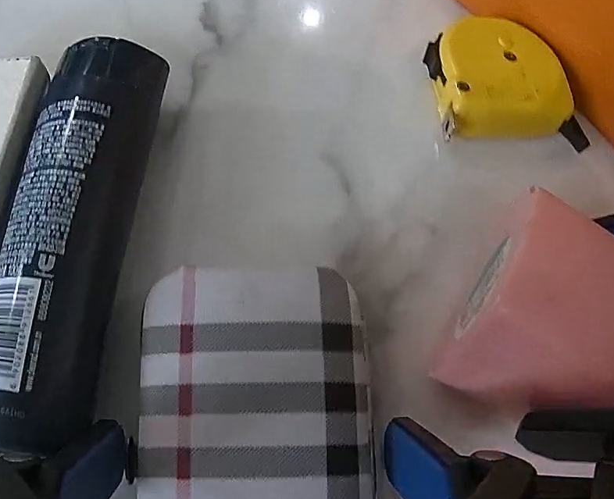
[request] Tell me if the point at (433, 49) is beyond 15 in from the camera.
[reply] no
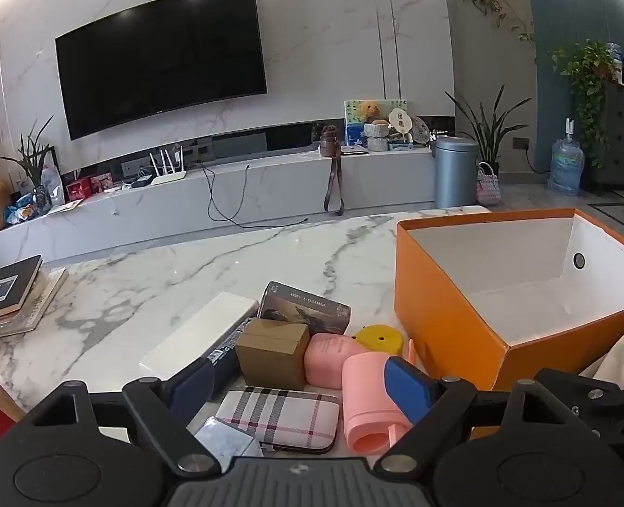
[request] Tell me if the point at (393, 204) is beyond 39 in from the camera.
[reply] yes
